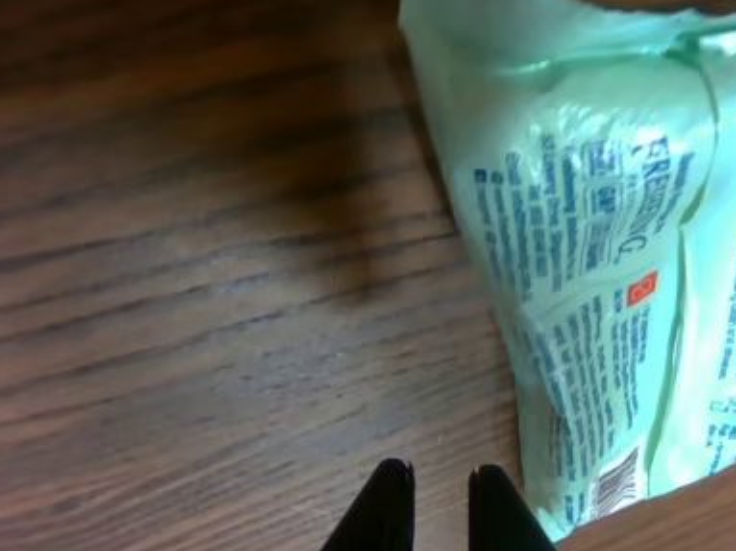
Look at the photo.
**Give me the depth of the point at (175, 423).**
about 4.6 inches

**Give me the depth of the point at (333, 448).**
about 5.1 inches

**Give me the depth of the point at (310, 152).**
about 3.6 inches

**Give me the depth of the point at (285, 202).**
about 3.8 inches

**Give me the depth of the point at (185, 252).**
about 3.8 inches

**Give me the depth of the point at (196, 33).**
about 3.2 inches

